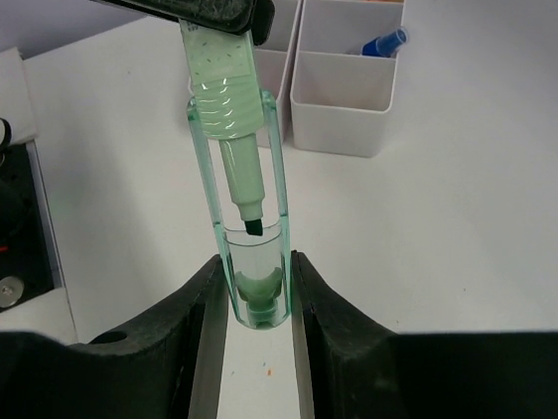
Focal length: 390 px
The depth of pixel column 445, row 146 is 42.0 cm.
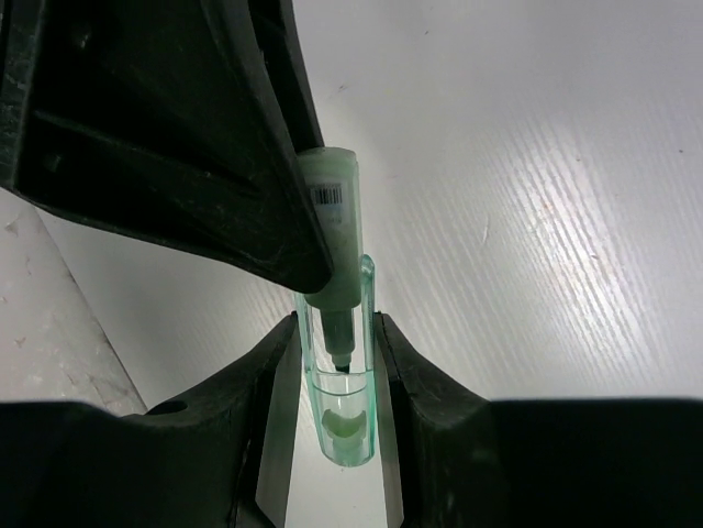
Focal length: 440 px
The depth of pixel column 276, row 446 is 9.2 cm.
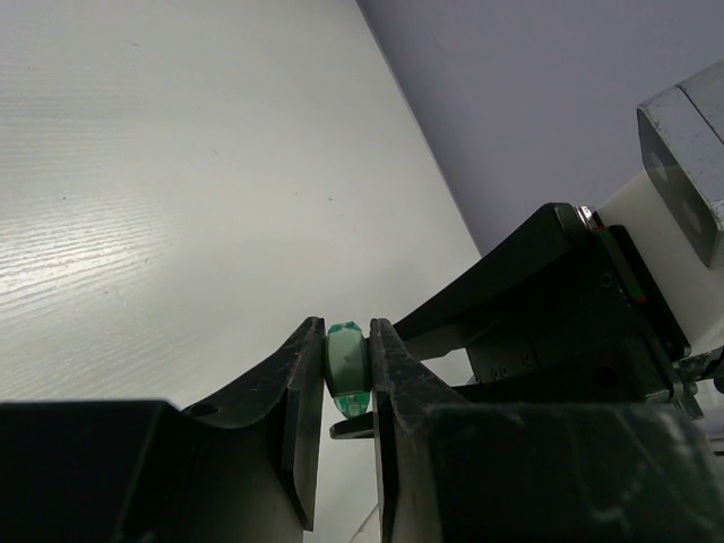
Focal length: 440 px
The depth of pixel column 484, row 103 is 73.0 cm.
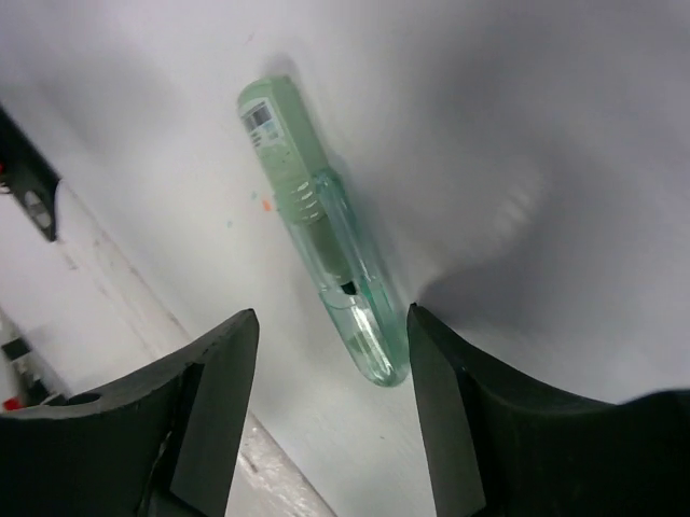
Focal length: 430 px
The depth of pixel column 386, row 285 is 15.5 cm.
